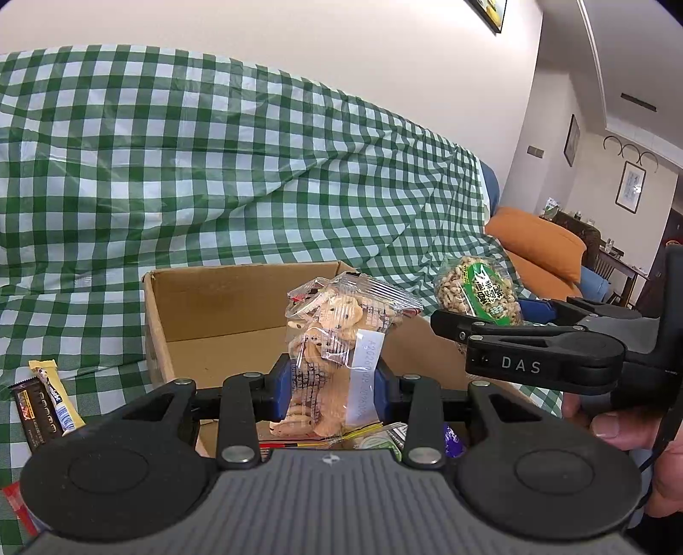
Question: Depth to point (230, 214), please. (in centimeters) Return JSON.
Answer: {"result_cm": 58.9}

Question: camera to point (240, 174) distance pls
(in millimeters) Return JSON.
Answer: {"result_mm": 585}

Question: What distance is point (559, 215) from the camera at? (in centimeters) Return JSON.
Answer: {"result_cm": 241.5}

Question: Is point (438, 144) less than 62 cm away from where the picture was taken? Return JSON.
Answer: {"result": false}

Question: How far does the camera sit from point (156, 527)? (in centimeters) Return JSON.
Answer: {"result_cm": 3.5}

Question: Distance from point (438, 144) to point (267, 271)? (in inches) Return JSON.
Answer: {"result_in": 36.0}

